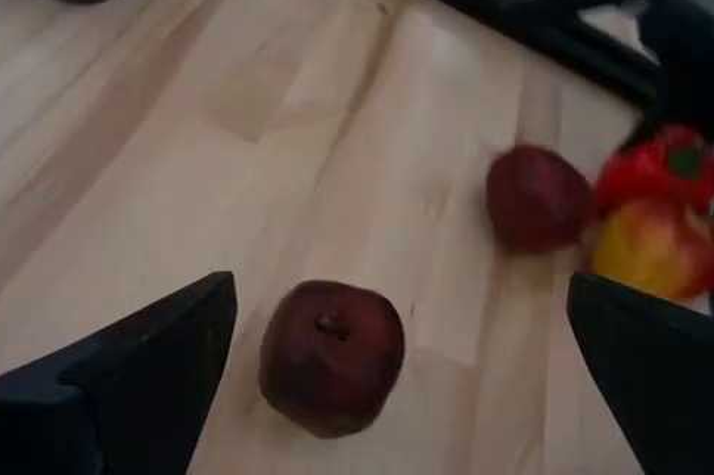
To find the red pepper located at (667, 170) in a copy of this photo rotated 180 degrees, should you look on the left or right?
left

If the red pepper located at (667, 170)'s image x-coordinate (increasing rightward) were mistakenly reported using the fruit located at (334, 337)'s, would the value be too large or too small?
too small

